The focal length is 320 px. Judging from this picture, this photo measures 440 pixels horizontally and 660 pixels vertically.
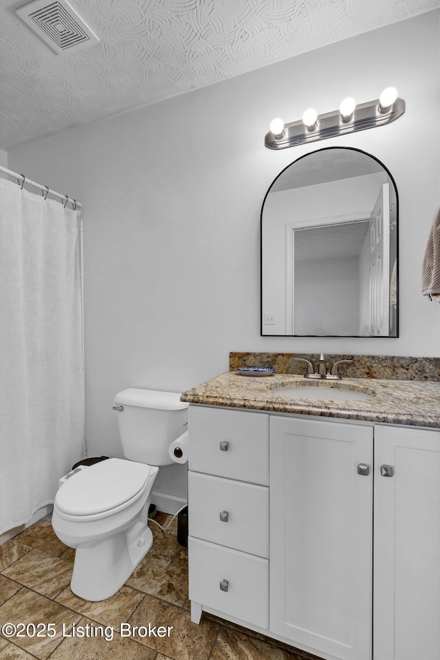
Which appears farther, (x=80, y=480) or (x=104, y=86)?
(x=104, y=86)

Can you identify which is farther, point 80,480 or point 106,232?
point 106,232

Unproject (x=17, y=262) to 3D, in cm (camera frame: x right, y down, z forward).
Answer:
(-109, -36, 173)

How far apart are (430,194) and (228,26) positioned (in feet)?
3.70

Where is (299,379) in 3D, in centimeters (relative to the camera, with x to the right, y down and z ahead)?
(36, 22, 145)

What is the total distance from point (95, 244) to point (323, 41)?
1.62 m

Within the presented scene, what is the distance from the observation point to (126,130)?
1.98m

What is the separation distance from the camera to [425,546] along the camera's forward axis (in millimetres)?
906

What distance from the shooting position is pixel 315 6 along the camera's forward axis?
1312 mm

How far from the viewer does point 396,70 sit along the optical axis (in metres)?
1.40

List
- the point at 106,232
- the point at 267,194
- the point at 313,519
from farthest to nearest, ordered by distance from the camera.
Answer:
the point at 106,232, the point at 267,194, the point at 313,519

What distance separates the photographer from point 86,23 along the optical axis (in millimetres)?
1379

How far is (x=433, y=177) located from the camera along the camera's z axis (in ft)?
4.44

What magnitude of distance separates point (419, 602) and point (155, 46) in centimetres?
233

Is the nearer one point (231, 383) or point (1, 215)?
point (231, 383)

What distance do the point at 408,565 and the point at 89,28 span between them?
232 cm

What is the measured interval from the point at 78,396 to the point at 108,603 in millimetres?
1150

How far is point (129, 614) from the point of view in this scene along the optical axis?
128 centimetres

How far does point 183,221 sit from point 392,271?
111cm

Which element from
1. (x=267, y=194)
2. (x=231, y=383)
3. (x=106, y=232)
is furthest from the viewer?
(x=106, y=232)

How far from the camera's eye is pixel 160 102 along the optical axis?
1876 mm

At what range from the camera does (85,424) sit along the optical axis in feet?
7.15

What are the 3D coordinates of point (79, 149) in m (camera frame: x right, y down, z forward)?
(-0.93, -1.19, 2.13)
